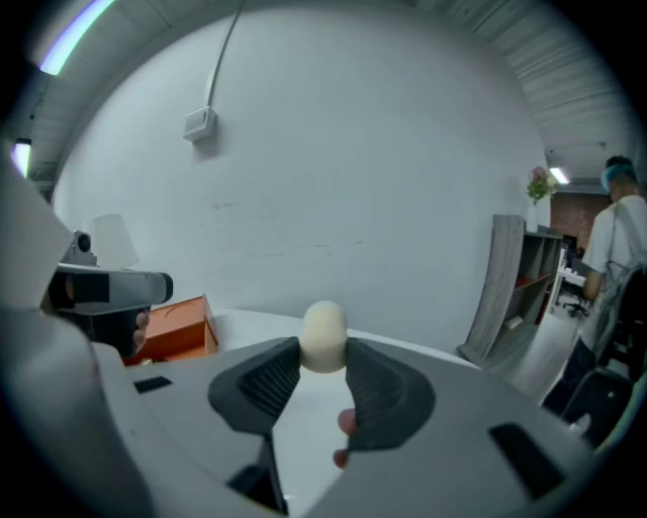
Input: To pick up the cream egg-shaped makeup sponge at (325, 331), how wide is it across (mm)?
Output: 36
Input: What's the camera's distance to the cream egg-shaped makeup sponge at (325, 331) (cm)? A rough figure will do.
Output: 10
